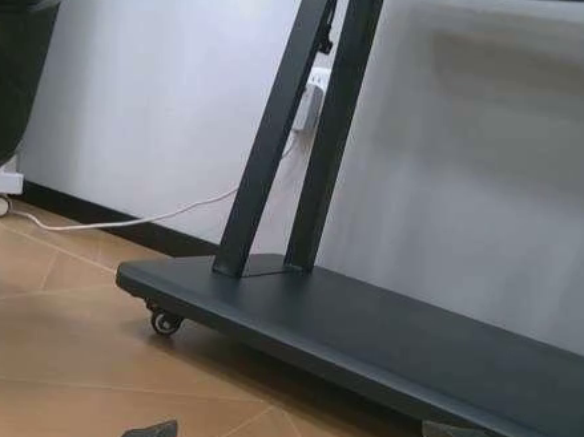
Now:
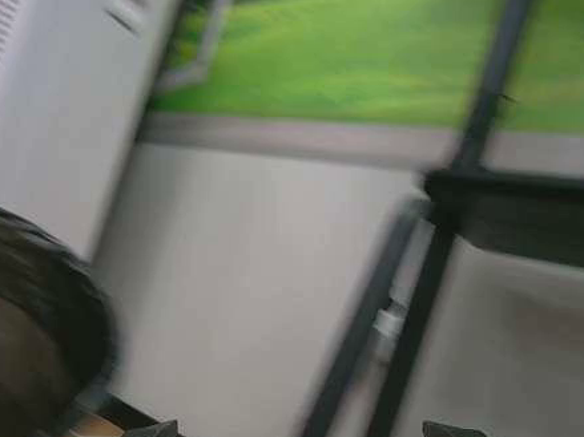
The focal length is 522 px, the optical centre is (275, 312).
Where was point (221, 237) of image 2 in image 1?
[152, 14]
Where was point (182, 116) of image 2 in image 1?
out of view
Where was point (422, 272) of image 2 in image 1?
[353, 13]
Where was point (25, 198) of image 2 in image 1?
out of view
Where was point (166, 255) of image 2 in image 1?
[98, 44]
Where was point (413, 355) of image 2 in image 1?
[348, 97]
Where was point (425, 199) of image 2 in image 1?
out of view
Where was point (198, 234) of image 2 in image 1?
[128, 15]
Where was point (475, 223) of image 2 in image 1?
out of view
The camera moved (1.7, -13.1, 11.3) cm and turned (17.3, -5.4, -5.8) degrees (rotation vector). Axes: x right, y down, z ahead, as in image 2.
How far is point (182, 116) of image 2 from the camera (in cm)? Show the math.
Match in image 1: out of view, so can't triangulate
Depth by eye ≈ 129.9 cm
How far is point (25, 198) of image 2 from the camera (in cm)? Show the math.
Match in image 1: out of view, so can't triangulate
Depth by eye ≈ 92.7 cm
